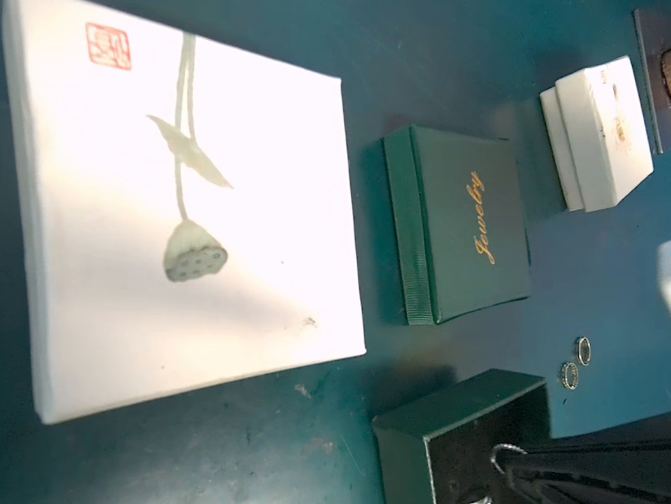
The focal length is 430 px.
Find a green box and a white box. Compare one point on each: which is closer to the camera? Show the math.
Green box: at (453, 175), depth ≈ 20.0 cm
White box: at (169, 305), depth ≈ 10.3 cm
Comparison: 10.3 < 20.0
Closer: white box
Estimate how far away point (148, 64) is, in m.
0.103
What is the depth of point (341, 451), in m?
0.174
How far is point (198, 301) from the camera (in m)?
0.108
